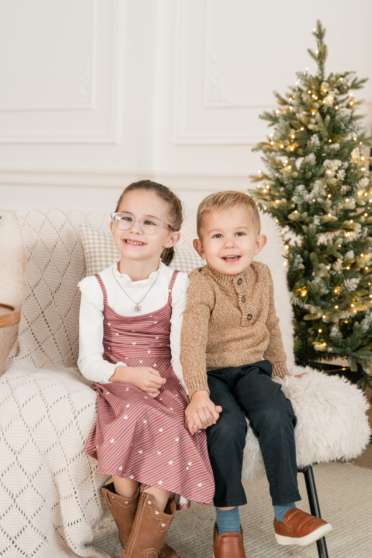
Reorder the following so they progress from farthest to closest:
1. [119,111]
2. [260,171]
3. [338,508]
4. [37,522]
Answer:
[119,111] > [260,171] > [338,508] > [37,522]

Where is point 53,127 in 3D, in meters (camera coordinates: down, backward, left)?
(-0.91, -3.59, 0.80)

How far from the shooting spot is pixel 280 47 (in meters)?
3.04

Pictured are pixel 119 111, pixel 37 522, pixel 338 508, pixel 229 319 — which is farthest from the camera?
pixel 119 111

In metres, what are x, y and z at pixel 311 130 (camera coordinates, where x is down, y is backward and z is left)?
(-0.58, -2.33, -0.49)

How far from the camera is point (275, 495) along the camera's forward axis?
153cm

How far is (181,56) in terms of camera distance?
333 centimetres

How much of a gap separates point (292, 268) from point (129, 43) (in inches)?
67.4

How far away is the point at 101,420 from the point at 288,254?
1165 millimetres

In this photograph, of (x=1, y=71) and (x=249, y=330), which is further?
(x=1, y=71)

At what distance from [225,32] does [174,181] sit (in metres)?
0.83

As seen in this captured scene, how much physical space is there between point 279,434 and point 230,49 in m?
2.31

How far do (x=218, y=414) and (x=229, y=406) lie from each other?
69mm

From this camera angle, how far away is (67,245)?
202 cm

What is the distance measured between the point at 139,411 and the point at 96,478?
0.74 feet

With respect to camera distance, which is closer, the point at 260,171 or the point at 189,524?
the point at 189,524

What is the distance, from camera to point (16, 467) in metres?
1.49

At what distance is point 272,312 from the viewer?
1867 millimetres

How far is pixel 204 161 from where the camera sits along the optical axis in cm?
329

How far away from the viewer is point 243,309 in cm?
179

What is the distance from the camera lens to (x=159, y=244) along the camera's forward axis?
5.81 ft

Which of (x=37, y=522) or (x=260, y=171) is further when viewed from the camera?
(x=260, y=171)

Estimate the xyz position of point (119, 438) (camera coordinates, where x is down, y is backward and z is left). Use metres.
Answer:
(0.39, -1.45, 0.16)
